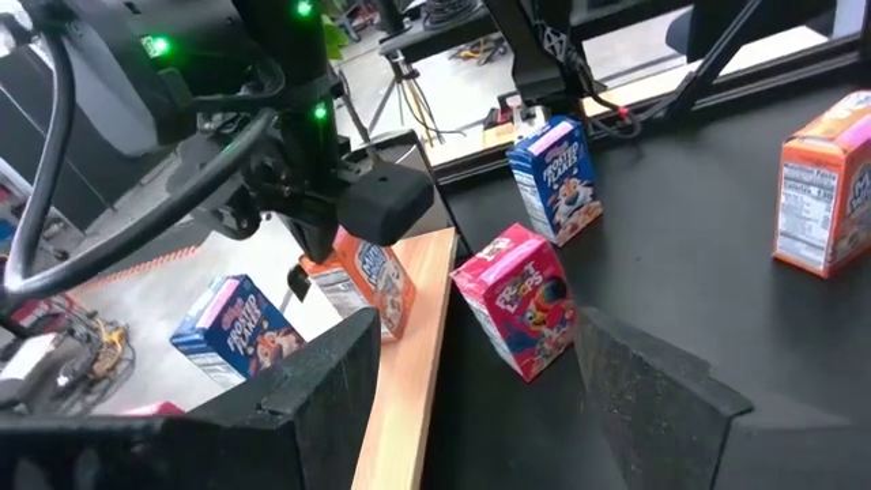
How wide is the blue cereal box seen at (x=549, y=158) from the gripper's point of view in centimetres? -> 8.1 centimeters
